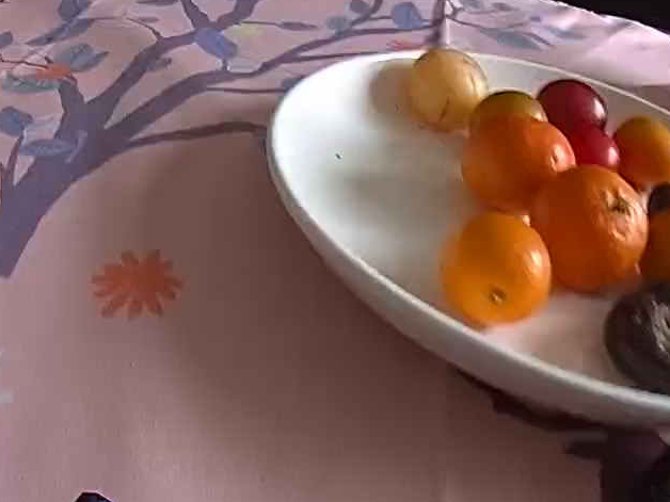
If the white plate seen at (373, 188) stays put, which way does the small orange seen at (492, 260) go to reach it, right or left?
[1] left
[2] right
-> 1
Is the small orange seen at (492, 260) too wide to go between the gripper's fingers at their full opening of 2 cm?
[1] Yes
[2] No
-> 1
